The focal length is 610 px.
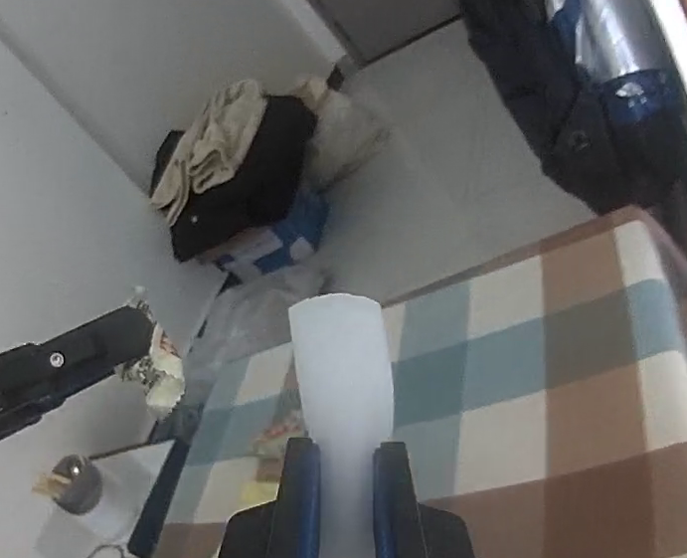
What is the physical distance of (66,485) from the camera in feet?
3.44

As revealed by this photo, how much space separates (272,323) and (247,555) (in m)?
1.23

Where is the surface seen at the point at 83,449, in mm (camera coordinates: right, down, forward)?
(-585, 377, 1249)

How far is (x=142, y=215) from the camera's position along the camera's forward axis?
5.190 feet

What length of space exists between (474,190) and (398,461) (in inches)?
54.78

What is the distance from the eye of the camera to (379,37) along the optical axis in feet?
8.77

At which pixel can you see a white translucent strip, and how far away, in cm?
(343, 366), 13.9 cm

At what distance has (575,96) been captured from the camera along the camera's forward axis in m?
0.53

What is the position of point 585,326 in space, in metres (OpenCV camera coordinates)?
(0.162, 0.031, 0.388)

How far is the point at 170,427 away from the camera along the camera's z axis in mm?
1289

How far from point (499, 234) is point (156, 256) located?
88.9 cm

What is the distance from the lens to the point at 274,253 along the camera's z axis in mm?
1704

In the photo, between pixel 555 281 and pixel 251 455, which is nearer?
pixel 555 281

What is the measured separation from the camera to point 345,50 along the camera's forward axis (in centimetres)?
274.5

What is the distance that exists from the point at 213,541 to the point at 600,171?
492mm

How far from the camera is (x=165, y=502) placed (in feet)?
3.20

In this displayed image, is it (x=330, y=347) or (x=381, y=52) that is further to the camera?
(x=381, y=52)

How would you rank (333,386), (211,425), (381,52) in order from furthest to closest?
(381,52)
(211,425)
(333,386)
